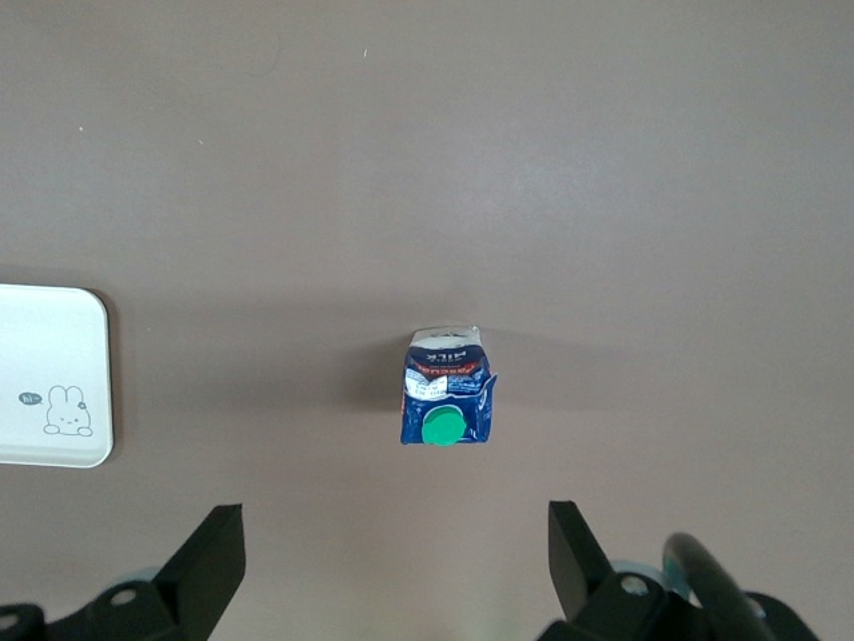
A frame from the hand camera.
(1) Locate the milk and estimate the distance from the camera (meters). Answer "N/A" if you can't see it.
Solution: x=451, y=401, 0.404 m
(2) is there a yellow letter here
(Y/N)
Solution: N
